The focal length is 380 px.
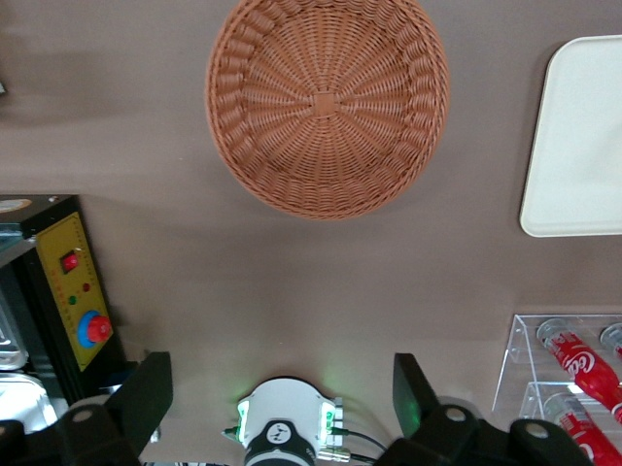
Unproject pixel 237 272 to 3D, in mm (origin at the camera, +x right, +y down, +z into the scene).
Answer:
(-125, 56, 620)

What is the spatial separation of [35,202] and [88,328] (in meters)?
0.203

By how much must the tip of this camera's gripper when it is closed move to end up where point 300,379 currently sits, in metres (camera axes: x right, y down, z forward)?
(-0.012, 0.214, 0.547)

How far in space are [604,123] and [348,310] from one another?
45.2cm

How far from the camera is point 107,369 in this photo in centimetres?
65.0

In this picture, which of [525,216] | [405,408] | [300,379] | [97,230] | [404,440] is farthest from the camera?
[300,379]

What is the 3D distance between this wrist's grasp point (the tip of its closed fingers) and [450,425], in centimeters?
8.1

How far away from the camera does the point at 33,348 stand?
530 mm

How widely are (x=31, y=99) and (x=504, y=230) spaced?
70.5 centimetres

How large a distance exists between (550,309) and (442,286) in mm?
188

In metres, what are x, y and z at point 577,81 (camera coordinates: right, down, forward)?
(0.337, -0.201, 0.479)

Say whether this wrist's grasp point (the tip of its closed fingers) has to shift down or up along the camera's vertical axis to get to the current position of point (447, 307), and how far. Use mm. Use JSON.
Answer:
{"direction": "down", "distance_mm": 64}

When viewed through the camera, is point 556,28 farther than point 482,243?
No

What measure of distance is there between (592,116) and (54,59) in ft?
2.344

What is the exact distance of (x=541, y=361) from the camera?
26.26 inches

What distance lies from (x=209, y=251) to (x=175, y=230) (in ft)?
0.204

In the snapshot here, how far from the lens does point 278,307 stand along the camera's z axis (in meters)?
0.646

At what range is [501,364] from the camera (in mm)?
678

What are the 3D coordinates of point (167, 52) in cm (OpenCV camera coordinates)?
(-19.0, -24.1, 48.7)

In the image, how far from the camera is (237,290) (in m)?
0.635

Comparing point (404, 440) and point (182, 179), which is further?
point (182, 179)

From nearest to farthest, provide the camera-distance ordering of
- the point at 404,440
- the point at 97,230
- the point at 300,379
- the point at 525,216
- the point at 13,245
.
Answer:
1. the point at 404,440
2. the point at 13,245
3. the point at 525,216
4. the point at 97,230
5. the point at 300,379

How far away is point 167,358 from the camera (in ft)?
0.480

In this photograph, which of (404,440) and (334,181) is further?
(334,181)

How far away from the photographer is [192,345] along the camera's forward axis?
0.688 m

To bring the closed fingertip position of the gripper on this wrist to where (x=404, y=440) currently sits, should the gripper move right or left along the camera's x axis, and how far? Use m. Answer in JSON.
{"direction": "right", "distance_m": 0.033}

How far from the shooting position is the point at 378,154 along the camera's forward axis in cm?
51.8
